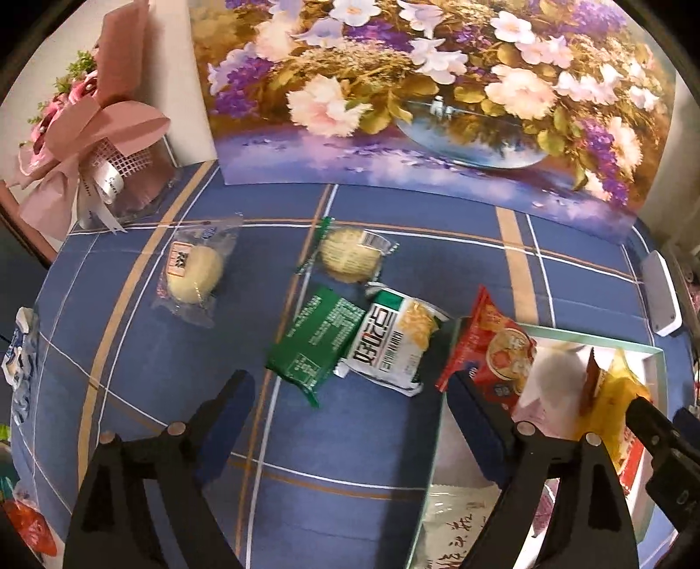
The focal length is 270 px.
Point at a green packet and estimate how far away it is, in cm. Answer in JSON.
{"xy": [309, 350], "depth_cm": 18.1}
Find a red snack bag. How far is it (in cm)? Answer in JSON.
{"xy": [494, 348], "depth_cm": 14.7}
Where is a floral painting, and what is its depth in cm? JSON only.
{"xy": [538, 107], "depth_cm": 16.5}
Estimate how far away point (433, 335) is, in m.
0.184
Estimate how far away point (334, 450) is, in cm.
17.0
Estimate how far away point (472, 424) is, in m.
0.079
